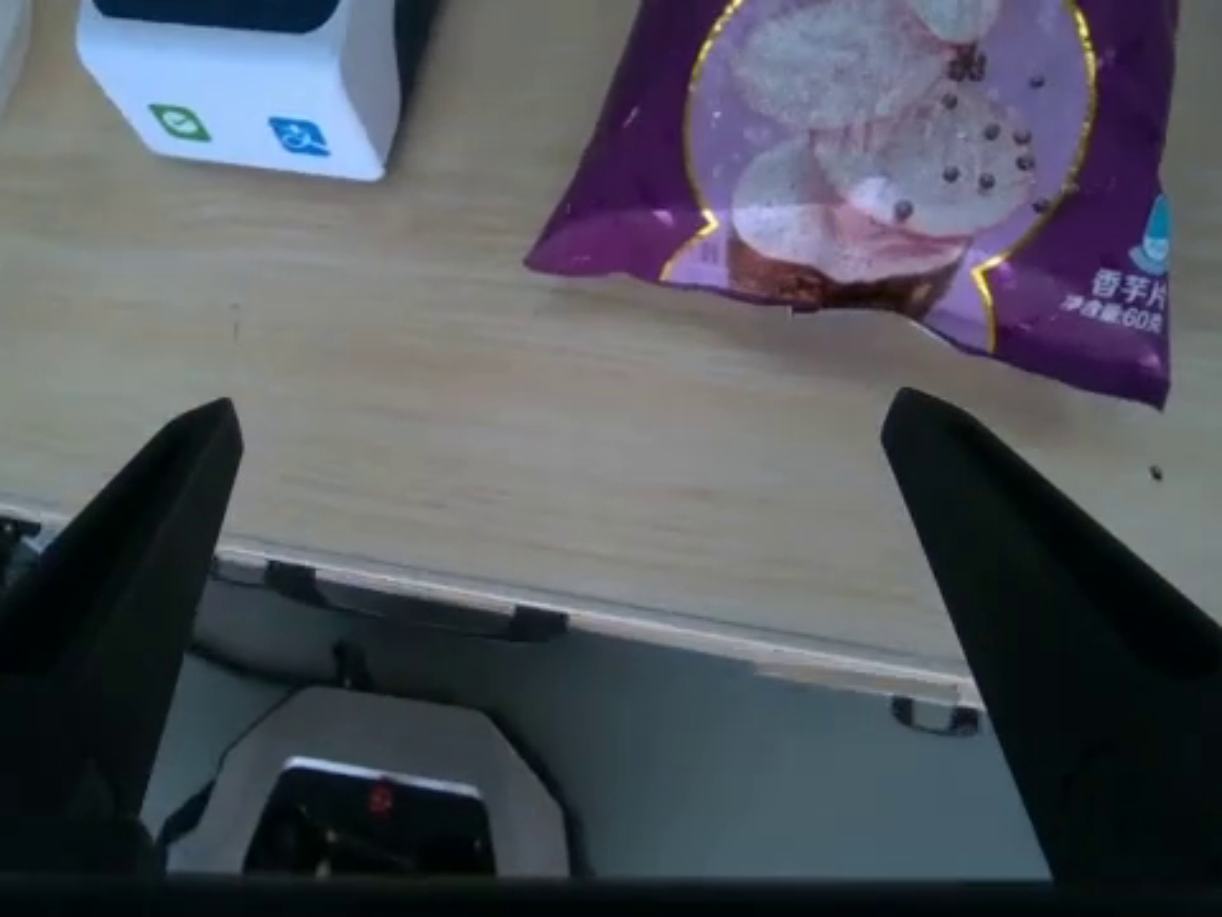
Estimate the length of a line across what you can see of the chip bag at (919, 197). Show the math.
Real span: about 16.4 cm
Endpoints: (565, 190), (1163, 203)
Apparent span = sqrt((1163 - 565)^2 + (203 - 190)^2) = 598 px
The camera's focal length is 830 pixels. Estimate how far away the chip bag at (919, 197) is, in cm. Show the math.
Depth = focal length * real span / apparent span = 830 * 16.4 / 598 = 22.8 cm
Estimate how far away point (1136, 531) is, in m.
0.24
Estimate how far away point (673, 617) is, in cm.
24.6
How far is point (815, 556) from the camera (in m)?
0.24
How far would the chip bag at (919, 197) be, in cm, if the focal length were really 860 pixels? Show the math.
Depth = focal length * real span / apparent span = 860 * 16.4 / 598 = 23.6 cm
